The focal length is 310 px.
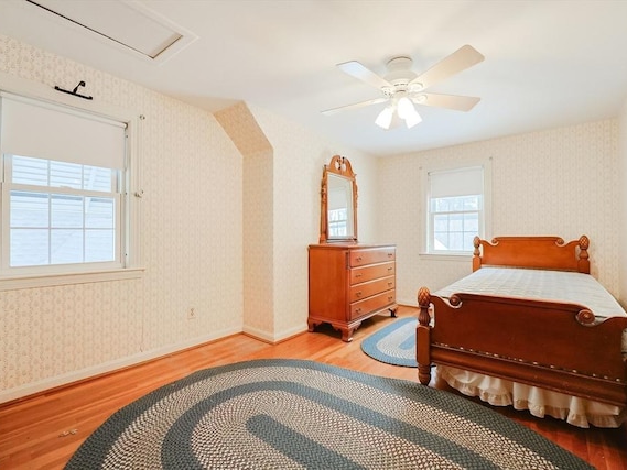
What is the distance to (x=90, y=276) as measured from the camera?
8.06 ft

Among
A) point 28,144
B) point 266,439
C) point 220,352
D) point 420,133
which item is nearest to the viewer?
point 266,439

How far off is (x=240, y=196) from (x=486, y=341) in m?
2.79

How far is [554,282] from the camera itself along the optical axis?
2.76 metres

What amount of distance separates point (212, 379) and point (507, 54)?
10.5 ft

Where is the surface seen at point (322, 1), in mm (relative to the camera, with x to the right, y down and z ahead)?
(51, -1267, 1661)

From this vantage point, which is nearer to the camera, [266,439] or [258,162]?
[266,439]

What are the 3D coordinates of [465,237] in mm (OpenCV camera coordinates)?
(2150, 31, 4260)

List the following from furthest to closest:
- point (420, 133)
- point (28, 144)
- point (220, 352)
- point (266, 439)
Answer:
point (420, 133) > point (220, 352) > point (28, 144) > point (266, 439)

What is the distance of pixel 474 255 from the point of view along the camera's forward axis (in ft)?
13.0

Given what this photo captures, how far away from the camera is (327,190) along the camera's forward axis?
393 cm

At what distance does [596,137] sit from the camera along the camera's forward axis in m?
3.34

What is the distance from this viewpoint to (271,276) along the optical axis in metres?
3.30

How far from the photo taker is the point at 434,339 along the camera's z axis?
7.00 ft

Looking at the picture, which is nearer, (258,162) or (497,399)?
(497,399)

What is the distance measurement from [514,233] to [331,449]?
3.54m

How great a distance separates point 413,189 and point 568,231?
197 centimetres

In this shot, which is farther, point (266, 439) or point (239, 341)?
point (239, 341)

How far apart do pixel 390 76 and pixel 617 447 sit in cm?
254

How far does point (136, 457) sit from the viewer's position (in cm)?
155

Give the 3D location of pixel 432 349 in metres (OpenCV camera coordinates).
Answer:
(0.84, 0.81, 2.14)

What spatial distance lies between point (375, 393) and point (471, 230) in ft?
9.74

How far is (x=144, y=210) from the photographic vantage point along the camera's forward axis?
9.10 feet
